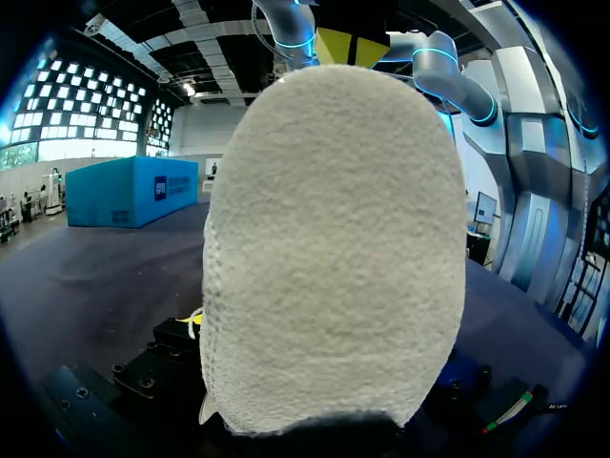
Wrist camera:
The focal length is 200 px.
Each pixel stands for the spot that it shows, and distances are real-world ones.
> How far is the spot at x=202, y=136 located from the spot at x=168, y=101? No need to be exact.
2.1 m
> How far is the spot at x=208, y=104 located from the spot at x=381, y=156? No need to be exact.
7.9 m
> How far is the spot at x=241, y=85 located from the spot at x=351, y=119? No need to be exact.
7.1 m
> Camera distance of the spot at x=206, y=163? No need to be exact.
6.2 m
